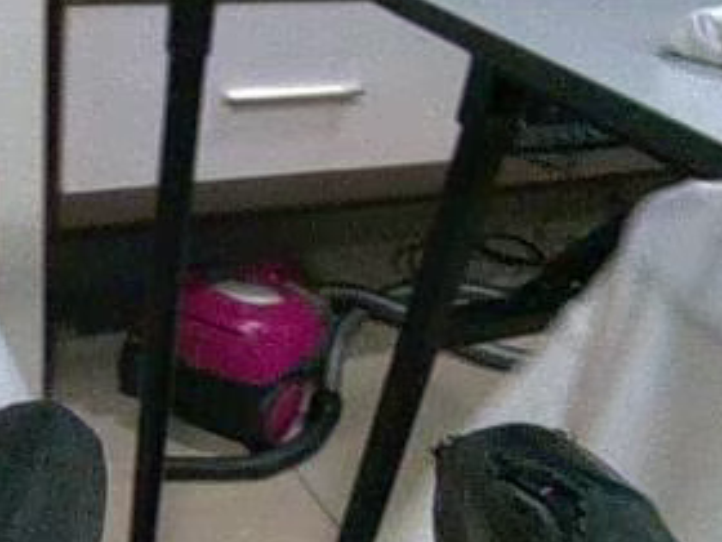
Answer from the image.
Please tell me whether the point at <24, 432> or the point at <645, 120> is farther from the camera.
Answer:
That's the point at <645, 120>.
Camera-wise, the point at <517, 27> or the point at <65, 34>, which is closer?
Answer:
It's the point at <517, 27>.
In the actual world, the point at <24, 432> is how far from the point at <403, 378>? A rough figure will do.
Answer:
Close to 74 centimeters.
Range to the point at <669, 473>? A rough figure will do.
Answer:
I'd say 36 centimeters.
